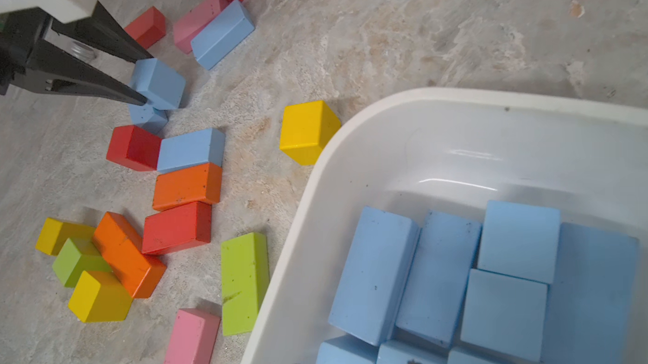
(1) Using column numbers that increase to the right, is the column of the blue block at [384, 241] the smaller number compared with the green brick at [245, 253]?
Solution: no
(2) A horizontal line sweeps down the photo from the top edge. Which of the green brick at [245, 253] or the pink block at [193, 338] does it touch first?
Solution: the green brick
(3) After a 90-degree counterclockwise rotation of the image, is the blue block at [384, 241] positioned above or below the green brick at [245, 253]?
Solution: above
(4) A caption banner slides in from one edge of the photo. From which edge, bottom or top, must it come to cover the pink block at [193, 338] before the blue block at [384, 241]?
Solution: bottom
